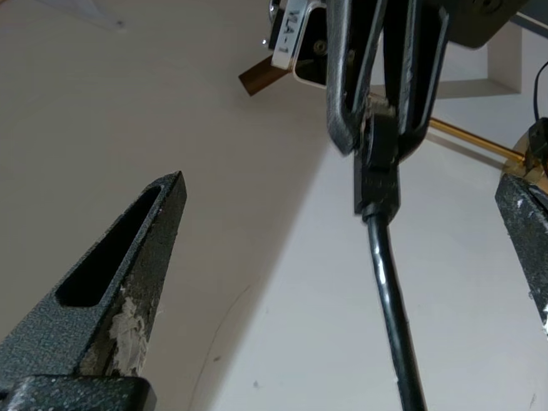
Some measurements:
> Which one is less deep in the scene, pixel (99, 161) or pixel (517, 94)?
Pixel (99, 161).
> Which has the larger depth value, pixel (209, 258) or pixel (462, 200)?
Pixel (462, 200).
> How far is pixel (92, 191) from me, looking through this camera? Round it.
47 cm.
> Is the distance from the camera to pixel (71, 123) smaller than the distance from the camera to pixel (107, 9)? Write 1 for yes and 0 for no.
1
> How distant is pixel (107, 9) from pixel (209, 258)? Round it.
42 cm.
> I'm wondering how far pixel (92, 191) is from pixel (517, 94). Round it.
68 cm.
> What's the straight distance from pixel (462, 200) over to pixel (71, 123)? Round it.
52 cm.
